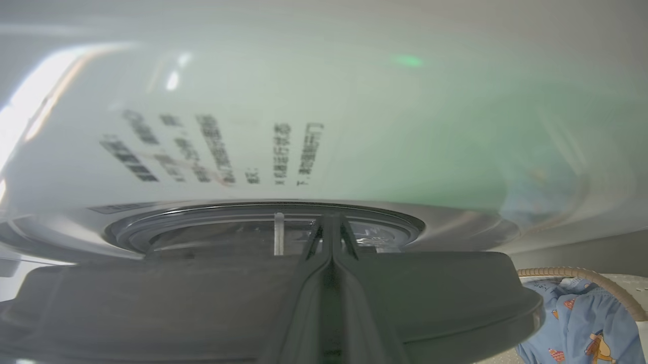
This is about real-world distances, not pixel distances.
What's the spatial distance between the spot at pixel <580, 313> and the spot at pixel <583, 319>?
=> 0.8 cm
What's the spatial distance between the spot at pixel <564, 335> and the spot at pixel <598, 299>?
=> 7.1 cm
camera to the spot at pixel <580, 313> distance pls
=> 31.3 cm
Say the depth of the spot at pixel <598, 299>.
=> 29.9 cm
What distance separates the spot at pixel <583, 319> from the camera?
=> 30.8 cm
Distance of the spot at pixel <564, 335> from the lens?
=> 32.7 cm
